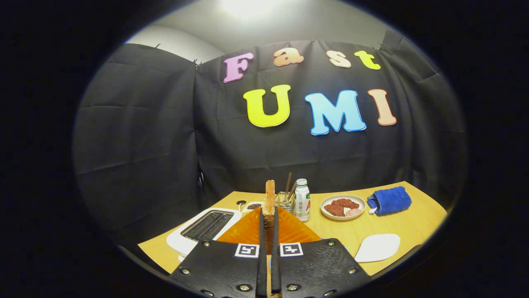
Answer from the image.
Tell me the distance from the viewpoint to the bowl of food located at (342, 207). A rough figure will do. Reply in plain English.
Estimated at 49 centimetres.
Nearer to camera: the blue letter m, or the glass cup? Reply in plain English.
The glass cup is closer to the camera.
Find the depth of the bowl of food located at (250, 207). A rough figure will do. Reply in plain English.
The depth is 61 centimetres.
